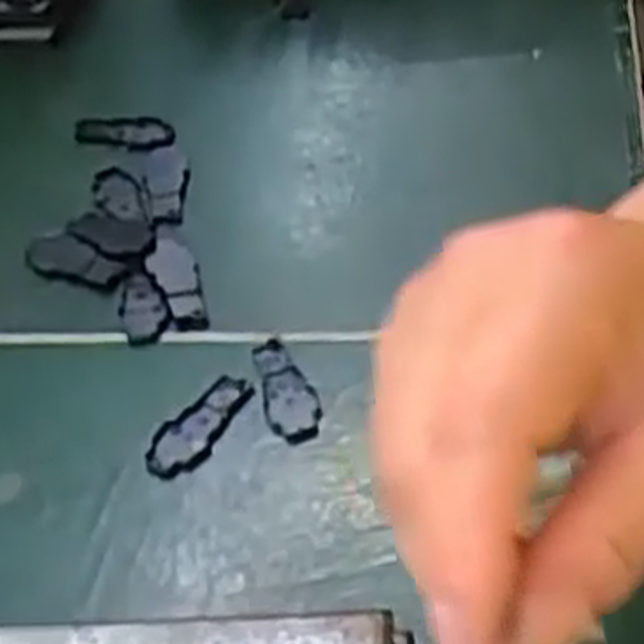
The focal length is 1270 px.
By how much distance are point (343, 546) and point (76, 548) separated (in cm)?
7.8

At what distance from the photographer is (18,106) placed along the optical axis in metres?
0.52

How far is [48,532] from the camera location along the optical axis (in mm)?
380

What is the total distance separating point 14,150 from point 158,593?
0.721 feet

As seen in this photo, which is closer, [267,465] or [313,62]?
[267,465]

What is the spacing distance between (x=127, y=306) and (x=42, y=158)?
0.10 metres

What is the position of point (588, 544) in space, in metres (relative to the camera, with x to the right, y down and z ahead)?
(0.047, 0.039, 0.224)

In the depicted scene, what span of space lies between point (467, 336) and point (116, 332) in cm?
21.6

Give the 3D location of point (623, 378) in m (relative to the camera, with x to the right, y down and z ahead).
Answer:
(0.055, 0.010, 0.228)

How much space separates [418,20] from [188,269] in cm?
17.3

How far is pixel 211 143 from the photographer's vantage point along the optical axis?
0.48m

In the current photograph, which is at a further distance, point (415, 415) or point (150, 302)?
point (150, 302)

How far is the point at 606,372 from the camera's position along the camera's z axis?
0.23m

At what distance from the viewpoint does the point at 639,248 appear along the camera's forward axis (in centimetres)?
24.4

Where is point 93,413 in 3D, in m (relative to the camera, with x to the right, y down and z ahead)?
(-0.070, 0.028, 0.402)

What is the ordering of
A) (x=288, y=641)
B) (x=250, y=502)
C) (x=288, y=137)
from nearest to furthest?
(x=288, y=641)
(x=250, y=502)
(x=288, y=137)

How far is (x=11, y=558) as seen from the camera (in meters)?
0.38

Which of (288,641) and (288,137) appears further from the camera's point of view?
(288,137)

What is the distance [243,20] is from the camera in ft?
1.74

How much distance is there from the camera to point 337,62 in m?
0.51

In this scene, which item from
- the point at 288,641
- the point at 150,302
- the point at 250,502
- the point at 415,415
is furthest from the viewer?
the point at 150,302

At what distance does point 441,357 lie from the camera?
23.5cm
